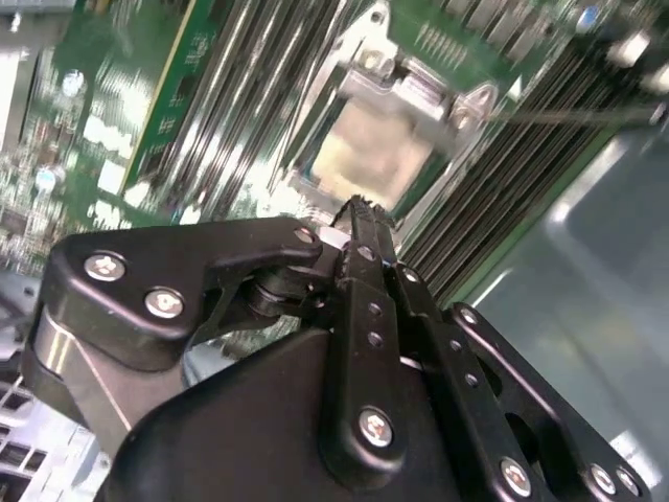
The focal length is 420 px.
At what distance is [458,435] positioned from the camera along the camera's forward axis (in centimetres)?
7.3

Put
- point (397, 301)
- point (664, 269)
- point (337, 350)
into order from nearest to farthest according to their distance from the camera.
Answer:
point (337, 350), point (397, 301), point (664, 269)

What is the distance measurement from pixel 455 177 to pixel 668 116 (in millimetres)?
86

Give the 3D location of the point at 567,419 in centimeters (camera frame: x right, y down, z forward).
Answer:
(5.3, 3.9, 9.3)

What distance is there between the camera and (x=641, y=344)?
5.51 inches

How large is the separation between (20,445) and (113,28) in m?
0.206

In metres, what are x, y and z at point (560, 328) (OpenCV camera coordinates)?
(0.094, 0.033, 0.170)

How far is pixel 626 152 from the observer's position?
0.600 ft

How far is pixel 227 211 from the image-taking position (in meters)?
0.196

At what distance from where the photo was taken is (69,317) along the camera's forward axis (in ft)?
0.213

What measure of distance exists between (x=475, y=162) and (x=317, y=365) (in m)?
0.144

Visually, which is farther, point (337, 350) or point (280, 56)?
point (280, 56)

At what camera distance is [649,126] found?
0.176 meters

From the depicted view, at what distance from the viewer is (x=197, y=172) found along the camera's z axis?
0.184 m

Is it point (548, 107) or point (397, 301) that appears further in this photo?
point (548, 107)

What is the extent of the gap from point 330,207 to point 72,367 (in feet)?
0.450

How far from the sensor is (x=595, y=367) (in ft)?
0.493

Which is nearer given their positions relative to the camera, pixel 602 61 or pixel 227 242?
pixel 227 242

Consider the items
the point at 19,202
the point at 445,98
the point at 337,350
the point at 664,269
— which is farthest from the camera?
the point at 19,202

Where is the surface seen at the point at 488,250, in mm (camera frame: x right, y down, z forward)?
(80, 1, 213)

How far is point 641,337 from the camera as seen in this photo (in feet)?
0.463

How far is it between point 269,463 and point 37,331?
4.7 cm
